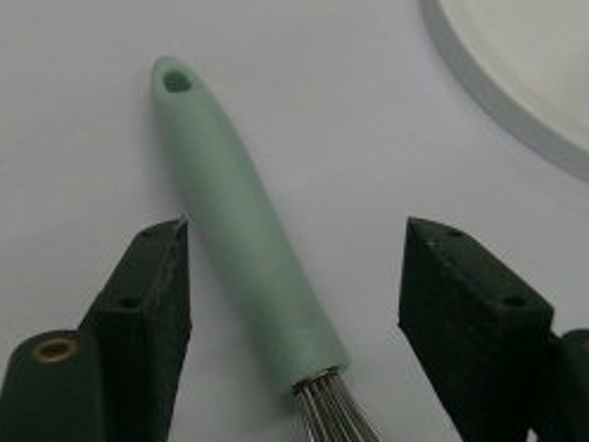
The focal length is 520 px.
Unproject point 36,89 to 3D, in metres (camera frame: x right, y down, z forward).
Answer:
(-0.095, -0.049, 0.182)

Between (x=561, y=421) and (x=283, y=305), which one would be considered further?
(x=283, y=305)

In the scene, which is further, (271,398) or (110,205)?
(110,205)

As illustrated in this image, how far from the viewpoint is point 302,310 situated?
135mm

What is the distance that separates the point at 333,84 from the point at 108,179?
91mm

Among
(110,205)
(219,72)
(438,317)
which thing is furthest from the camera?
(219,72)

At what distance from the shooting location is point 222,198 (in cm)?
14.9

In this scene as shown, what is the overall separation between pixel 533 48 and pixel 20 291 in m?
0.207

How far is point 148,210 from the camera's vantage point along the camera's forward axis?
0.166 meters

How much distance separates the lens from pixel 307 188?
17.7cm

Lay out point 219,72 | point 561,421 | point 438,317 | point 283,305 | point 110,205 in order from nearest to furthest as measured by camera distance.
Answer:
point 561,421 → point 438,317 → point 283,305 → point 110,205 → point 219,72

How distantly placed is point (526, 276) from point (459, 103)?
69 millimetres

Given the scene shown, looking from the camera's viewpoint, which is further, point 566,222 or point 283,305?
point 566,222

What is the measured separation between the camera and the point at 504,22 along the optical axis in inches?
8.54

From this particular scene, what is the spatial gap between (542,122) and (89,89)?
16.2 cm

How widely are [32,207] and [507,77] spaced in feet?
0.567

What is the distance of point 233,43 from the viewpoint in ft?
0.660

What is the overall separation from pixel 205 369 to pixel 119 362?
0.259 ft

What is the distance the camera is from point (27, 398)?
0.057 m

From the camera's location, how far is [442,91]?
7.96 inches

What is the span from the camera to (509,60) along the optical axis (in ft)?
0.666

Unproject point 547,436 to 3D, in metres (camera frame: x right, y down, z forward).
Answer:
(0.034, 0.029, 0.072)

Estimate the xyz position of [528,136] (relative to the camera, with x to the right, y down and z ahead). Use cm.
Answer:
(8.3, -3.0, 19.4)
